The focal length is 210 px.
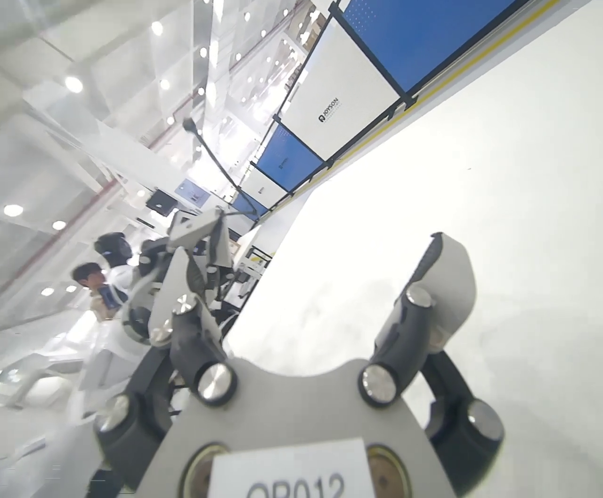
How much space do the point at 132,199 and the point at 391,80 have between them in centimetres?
478.1

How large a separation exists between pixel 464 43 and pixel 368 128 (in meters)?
1.00

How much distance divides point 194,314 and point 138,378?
2.5cm

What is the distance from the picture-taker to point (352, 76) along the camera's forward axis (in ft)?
6.41

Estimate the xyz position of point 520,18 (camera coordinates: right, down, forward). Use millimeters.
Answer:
(1196, -1265, 1223)

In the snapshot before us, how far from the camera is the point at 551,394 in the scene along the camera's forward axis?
113 millimetres

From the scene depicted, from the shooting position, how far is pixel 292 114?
2567 millimetres

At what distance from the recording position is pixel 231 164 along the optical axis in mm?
5169

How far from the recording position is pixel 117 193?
3884mm

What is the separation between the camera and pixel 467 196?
0.766 ft

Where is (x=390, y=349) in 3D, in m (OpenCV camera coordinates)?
(0.022, 0.035, 0.063)

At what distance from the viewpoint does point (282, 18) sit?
468.6 cm

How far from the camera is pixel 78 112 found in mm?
2595

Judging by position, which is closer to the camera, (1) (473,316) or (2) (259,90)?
(1) (473,316)

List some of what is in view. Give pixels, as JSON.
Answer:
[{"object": "zip tie", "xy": [212, 155]}]

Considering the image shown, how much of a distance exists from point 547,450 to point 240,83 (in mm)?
6233

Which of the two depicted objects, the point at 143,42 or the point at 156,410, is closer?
the point at 156,410

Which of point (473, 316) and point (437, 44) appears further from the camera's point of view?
point (437, 44)
